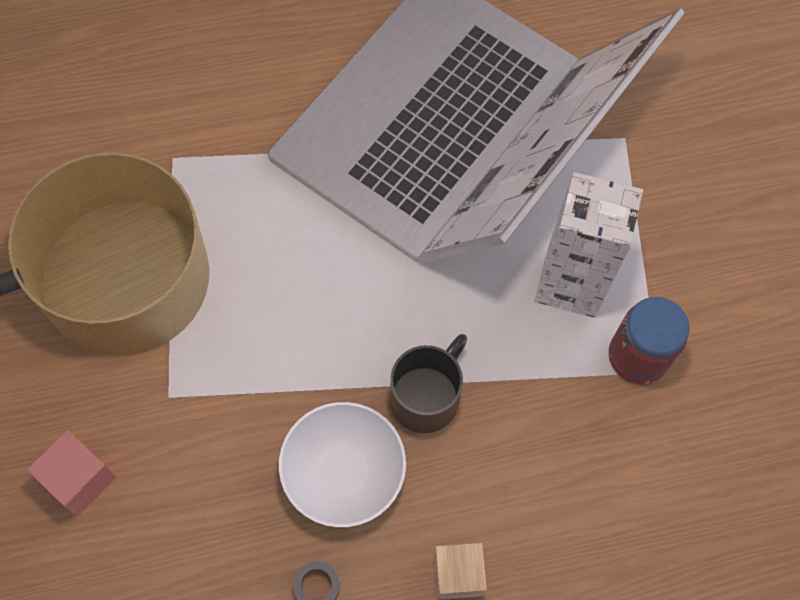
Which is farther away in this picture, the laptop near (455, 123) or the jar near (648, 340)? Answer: laptop
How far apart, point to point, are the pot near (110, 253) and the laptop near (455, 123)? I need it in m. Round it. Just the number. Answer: 0.4
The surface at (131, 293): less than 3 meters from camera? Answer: yes
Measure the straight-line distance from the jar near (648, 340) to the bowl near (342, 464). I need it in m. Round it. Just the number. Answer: 0.4
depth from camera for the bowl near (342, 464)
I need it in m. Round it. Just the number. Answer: 1.2
